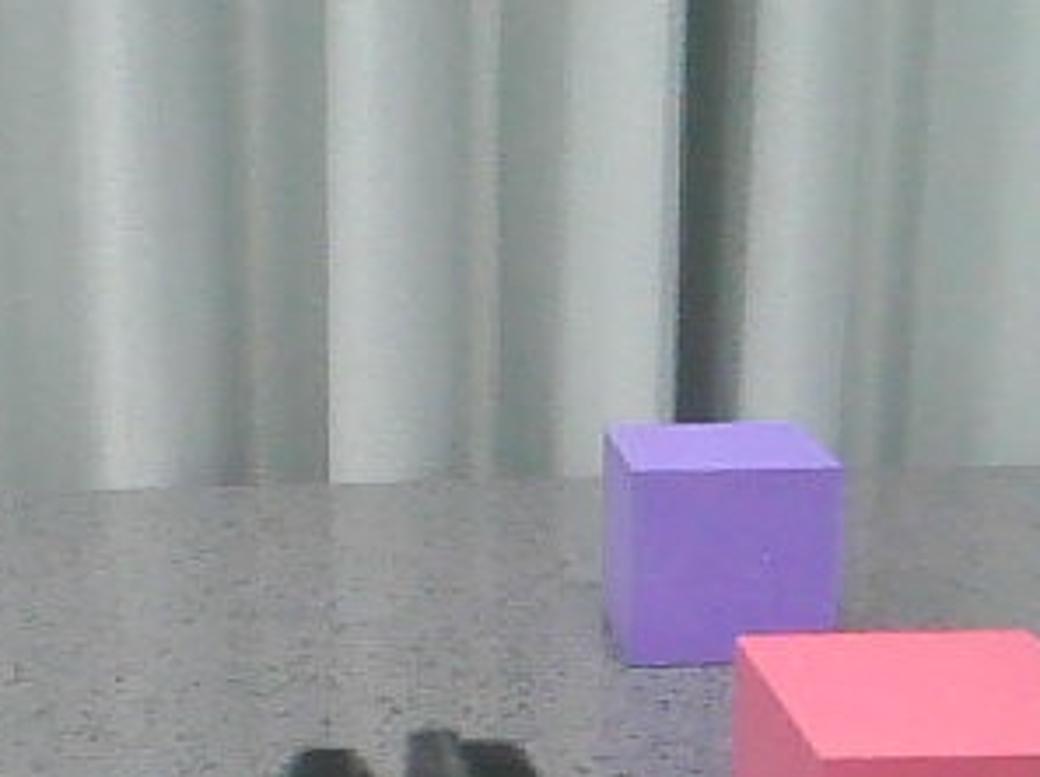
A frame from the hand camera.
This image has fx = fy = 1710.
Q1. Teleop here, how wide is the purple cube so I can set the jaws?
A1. 0.069 m

